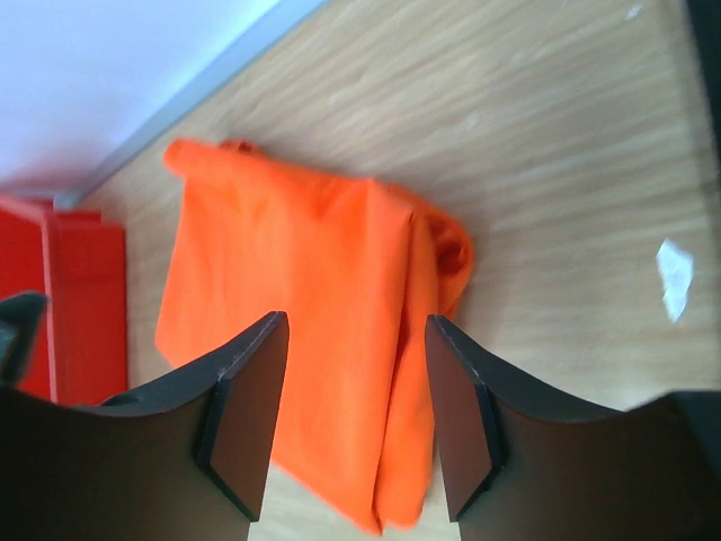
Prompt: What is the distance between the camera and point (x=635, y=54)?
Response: 16.3 centimetres

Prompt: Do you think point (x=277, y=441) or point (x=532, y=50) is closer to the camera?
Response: Point (x=532, y=50)

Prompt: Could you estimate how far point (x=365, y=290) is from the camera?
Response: 20.0 centimetres

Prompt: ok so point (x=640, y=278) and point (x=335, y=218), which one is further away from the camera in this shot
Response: Point (x=335, y=218)

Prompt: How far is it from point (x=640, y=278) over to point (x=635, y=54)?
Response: 8.4 centimetres

